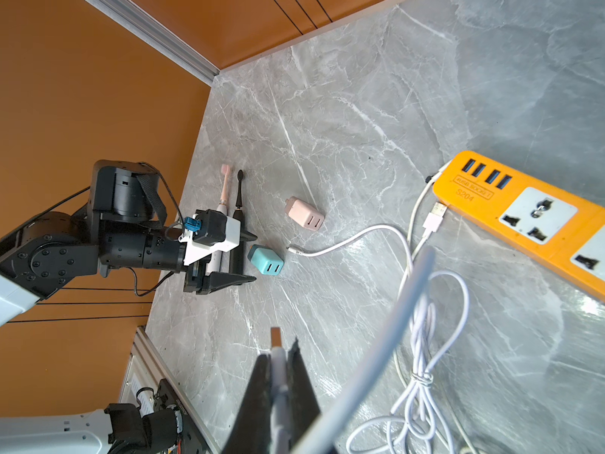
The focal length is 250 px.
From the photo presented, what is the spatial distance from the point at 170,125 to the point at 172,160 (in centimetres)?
9.1

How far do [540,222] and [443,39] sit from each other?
236 mm

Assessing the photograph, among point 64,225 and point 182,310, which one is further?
point 182,310

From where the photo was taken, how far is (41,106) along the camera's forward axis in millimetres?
477

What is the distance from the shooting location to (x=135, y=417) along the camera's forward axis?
1.431 feet

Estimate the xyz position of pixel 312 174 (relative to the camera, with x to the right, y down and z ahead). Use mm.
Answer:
(14, -79, 412)

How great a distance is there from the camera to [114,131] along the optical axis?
1.893 feet

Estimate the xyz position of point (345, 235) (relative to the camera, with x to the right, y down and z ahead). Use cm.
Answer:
(5.6, 1.0, 35.9)

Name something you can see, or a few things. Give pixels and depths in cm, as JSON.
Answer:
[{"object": "white plug", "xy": [278, 370], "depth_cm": 8.5}]

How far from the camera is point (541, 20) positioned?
0.27m

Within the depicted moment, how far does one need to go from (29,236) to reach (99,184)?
0.08m

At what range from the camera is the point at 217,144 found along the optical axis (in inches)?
24.15

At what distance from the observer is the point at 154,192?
29.6 cm

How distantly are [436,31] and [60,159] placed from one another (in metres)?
0.73

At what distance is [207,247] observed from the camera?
0.969 feet

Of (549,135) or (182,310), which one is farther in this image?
(182,310)

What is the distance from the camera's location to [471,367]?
25.6 cm

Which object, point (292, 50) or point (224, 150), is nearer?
point (292, 50)
